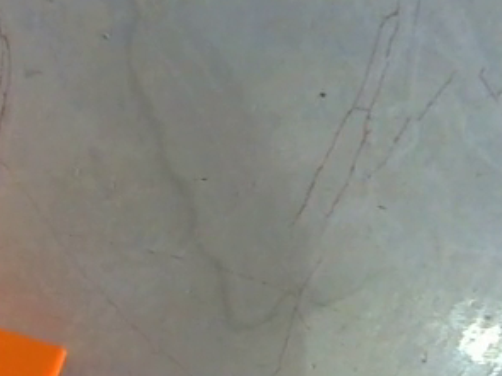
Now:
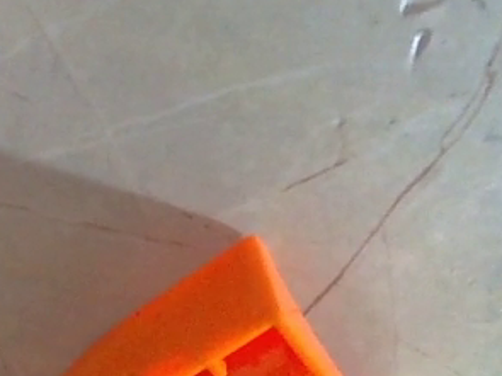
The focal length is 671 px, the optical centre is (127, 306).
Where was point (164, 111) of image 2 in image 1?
out of view
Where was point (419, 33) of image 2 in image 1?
out of view
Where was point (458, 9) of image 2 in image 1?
out of view
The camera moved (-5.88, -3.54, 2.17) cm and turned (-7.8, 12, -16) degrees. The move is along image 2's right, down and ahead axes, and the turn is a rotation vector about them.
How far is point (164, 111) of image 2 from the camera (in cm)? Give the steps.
Match in image 1: out of view, so can't triangulate
Depth: about 6.6 cm
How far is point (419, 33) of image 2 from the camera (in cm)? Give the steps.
Match in image 1: out of view, so can't triangulate
Depth: about 6.2 cm
